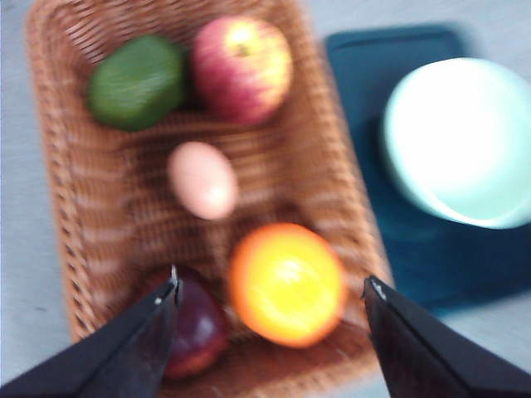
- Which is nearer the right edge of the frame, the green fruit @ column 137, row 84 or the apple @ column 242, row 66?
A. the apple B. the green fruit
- A
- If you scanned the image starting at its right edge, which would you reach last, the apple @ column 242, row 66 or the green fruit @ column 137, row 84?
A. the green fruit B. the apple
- A
